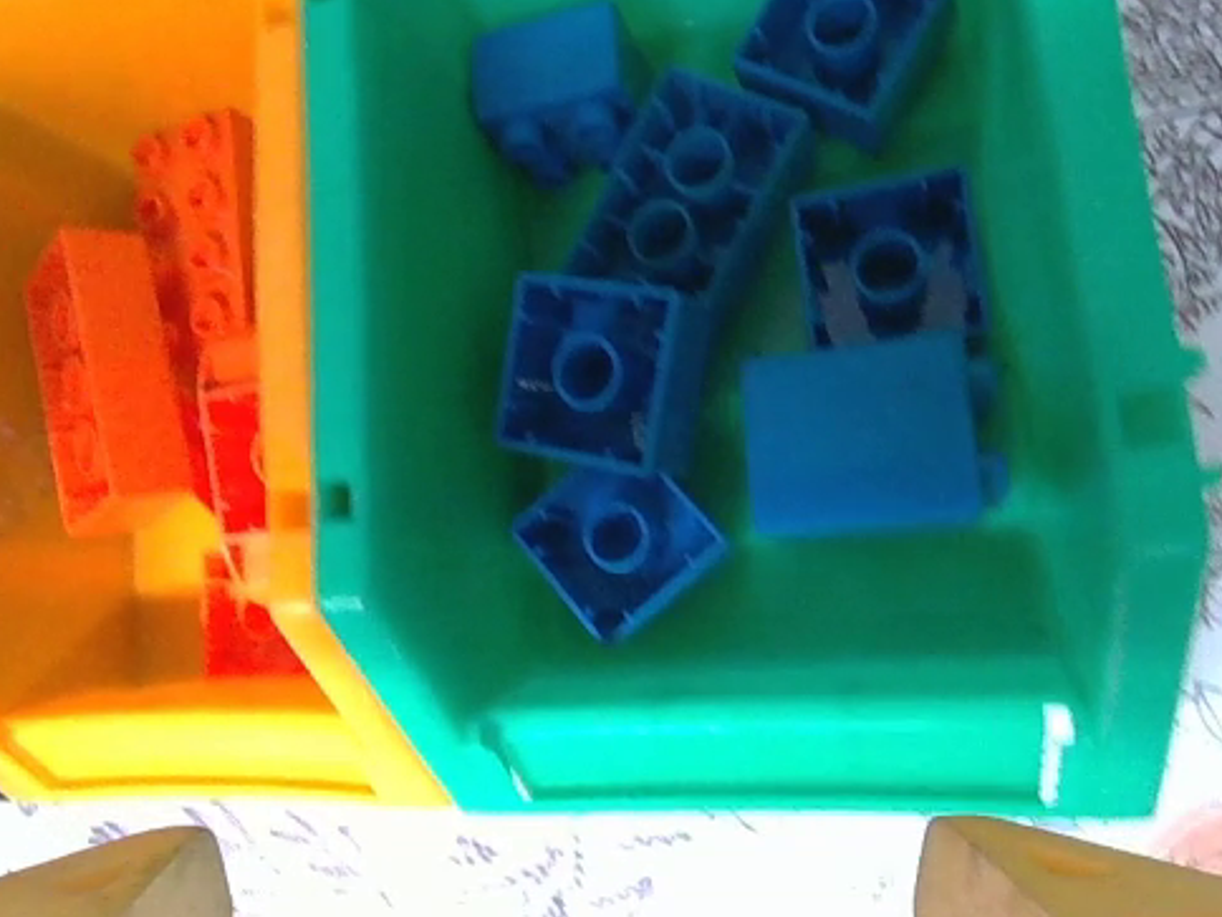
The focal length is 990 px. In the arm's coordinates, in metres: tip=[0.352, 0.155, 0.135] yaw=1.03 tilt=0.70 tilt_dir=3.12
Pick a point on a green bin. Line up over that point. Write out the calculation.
Green bin: at (756, 759)
Spot straight below the gripper: (748, 768)
Error right in the image ≈ 0.001 m
Error up in the image ≈ 0.002 m
Image right, in the arm's axes = (cos(yaw), sin(yaw)) = (cos(1.03), sin(1.03)) = (0.515, 0.857)
Image up, in the arm's axes = (-sin(yaw), cos(yaw)) = (-0.857, 0.515)
Move = error right × image right + error up × image up = 0.001 × (0.515, 0.857) + 0.002 × (-0.857, 0.515) = (-0.001, 0.002) m
Target = tip + move = (0.352, 0.155) + (-0.001, 0.002) = (0.351, 0.157) m
Length of the move = √((-0.001)² + 0.002²) = 0.002 m
Already lined up (within 0.02 m)? 0.002 < 0.02, so yes
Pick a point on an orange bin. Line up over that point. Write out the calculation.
Orange bin: at (1, 77)
Spot straight below the gripper: (748, 768)
Error right in the image ≈ -0.160 m
Error up in the image ≈ 0.152 m
Image right, in the arm's axes = (cos(yaw), sin(yaw)) = (cos(1.03), sin(1.03)) = (0.515, 0.857)
Image up, in the arm's axes = (-sin(yaw), cos(yaw)) = (-0.857, 0.515)
Move = error right × image right + error up × image up = -0.160 × (0.515, 0.857) + 0.152 × (-0.857, 0.515) = (-0.213, -0.059) m
Target = tip + move = (0.352, 0.155) + (-0.213, -0.059) = (0.139, 0.096) m
Length of the move = √((-0.213)² + (-0.059)²) = 0.221 m
Already lined up (within 0.02 m)? 0.221 ≥ 0.02, so no
